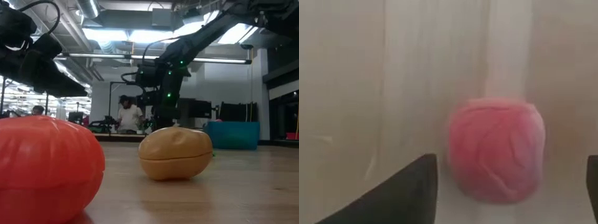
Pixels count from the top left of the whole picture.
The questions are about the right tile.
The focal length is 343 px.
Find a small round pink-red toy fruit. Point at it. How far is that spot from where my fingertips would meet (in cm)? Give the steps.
Where the fingertips would meet: at (506, 173), depth ~ 10.9 cm
Small round pink-red toy fruit: at (497, 150), depth ~ 10.4 cm
Ahead = object depth - fingertip depth = 10.4 - 10.9 = -0.5 cm
Right of the fingertips ~ -0.3 cm
Down from the fingertips ~ -0.8 cm
Total distance = sqrt(ahead**2 + right**2 + down**2) = sqrt((-0.5)**2 + (-0.3)**2 + (-0.8)**2) = 1.0 cm
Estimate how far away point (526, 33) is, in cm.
12.3
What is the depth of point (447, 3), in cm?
11.9
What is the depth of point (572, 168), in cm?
12.9
